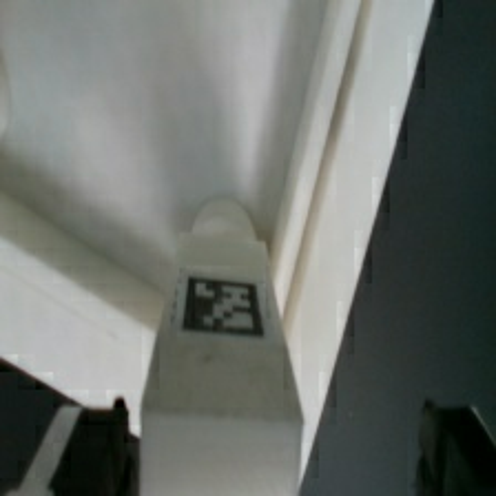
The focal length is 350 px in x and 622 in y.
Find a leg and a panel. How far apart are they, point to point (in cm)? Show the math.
Leg: at (220, 355), depth ~ 7.5 cm
Panel: at (133, 133), depth ~ 15.1 cm
Gap in the image plane ~ 5.9 cm
Depth gap = 15.1 - 7.5 = 7.6 cm
Distance = sqrt(gap in the image plane**2 + depth gap**2) = sqrt(5.9**2 + 7.6**2) = 9.6 cm
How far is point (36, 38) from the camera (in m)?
0.144
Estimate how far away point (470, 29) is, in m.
0.155
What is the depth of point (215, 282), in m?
0.098
